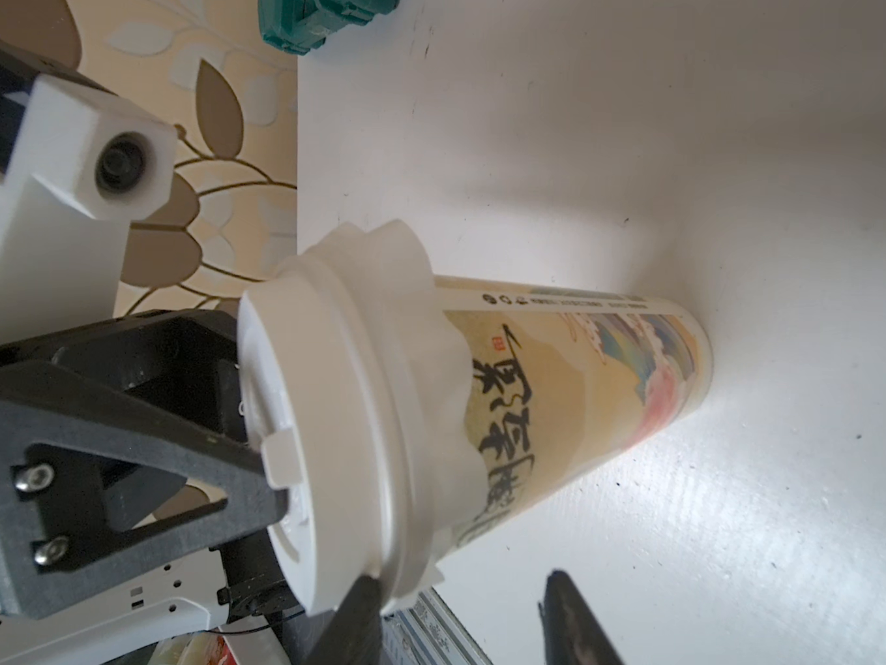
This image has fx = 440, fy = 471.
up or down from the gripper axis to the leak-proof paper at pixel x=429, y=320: up
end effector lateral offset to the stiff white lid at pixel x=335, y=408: 23 mm left
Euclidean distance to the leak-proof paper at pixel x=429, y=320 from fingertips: 57 mm
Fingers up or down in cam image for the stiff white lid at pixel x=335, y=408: up
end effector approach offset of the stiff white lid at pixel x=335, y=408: 7 mm
